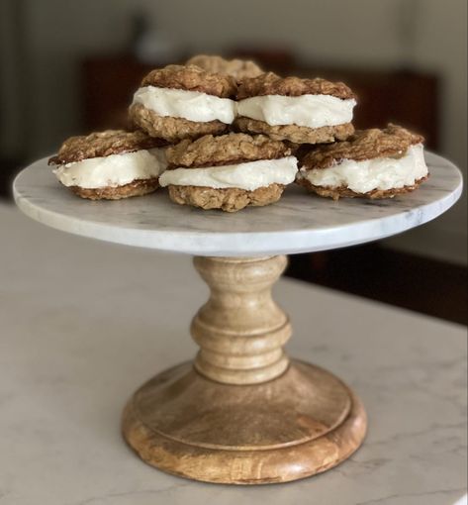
Q: Is the cake stand at less than 200 centimeters from the camera? Write 1 for yes and 0 for no.
A: 1
Q: Between the cake stand at <239, 324> and the oatmeal cream pie cookie at <229, 171>, how far is it? Tell me briefly.
A: Close to 14.8 centimeters.
Q: Need the farther of the oatmeal cream pie cookie at <229, 171> and the spot at <116, 380> from the camera. Answer in a sentence.
A: That would be the spot at <116, 380>.
